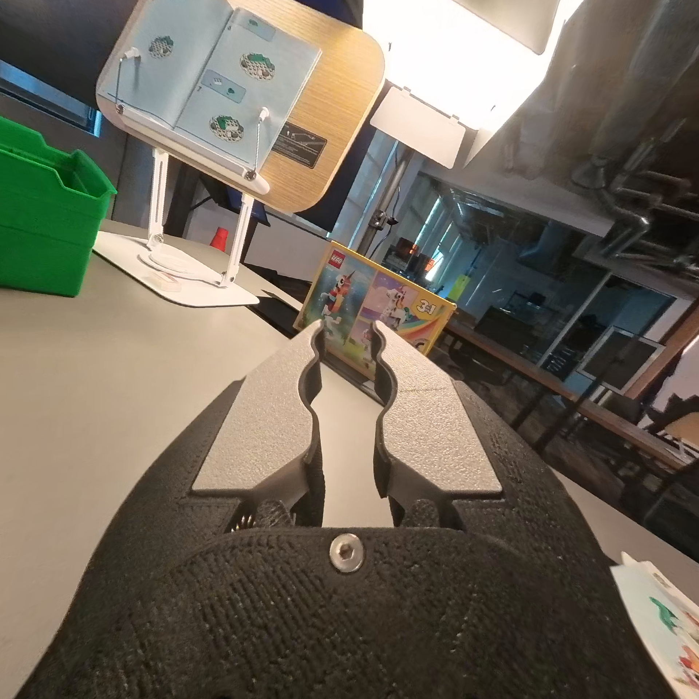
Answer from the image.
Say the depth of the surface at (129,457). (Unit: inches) Somewhere near 6.3 inches.
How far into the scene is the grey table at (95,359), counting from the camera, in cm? Around 21.1 centimeters.
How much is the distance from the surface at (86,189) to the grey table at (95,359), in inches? Roughly 8.6 inches in a straight line.
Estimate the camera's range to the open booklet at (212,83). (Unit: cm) That's 36.6 centimeters.
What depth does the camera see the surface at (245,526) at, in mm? Estimated at 63 millimeters.
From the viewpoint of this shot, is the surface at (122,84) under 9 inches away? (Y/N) N.
